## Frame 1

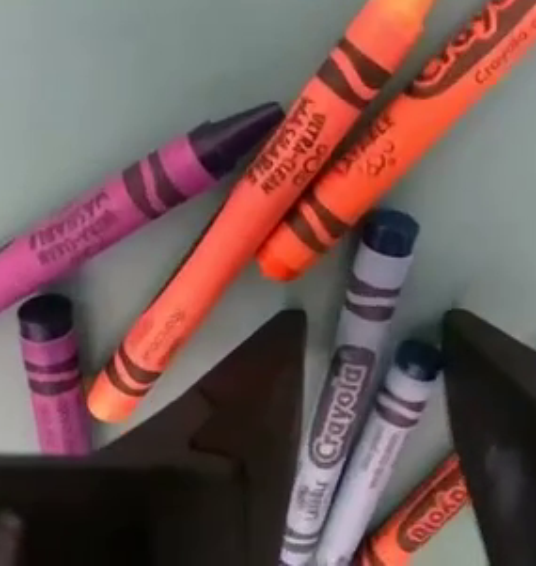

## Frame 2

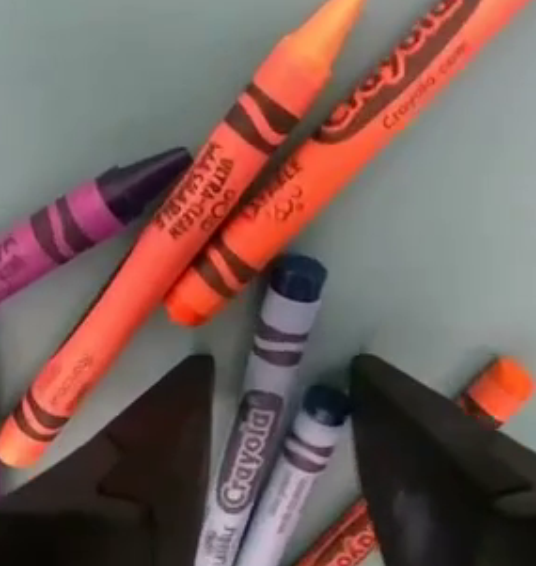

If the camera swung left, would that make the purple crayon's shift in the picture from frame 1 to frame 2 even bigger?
No
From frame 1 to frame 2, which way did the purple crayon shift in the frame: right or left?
Left
